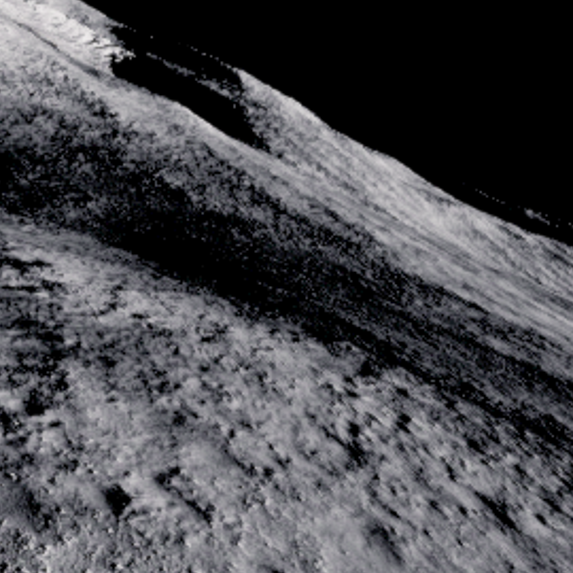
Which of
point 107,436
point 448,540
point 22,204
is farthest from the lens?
point 22,204

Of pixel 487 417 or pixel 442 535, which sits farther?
pixel 487 417

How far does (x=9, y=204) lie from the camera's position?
1907 inches

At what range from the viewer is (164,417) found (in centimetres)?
1120

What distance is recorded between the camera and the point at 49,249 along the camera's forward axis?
31.0 metres

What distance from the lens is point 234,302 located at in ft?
110

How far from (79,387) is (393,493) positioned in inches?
228

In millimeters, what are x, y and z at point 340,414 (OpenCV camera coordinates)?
(1333, 3193, 16545)

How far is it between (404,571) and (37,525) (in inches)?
194

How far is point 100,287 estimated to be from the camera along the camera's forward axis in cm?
2308

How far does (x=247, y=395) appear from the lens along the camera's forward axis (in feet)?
48.6

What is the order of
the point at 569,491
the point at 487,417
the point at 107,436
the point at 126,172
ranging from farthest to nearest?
the point at 126,172 → the point at 487,417 → the point at 569,491 → the point at 107,436

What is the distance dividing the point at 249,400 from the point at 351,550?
235 inches

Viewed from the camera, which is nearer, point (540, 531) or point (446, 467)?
point (540, 531)

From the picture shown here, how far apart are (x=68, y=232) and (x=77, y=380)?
36311 millimetres

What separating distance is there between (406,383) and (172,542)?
19117 mm

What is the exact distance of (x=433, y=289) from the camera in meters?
74.3

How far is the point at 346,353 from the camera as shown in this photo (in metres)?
28.0

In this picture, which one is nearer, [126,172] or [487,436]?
[487,436]

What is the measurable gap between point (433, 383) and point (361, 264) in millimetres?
45792

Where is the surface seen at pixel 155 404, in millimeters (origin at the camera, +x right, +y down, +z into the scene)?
(-2254, 2069, 11689)

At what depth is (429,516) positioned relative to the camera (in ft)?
38.1

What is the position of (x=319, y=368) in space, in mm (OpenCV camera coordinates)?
(1082, 2727, 22082)
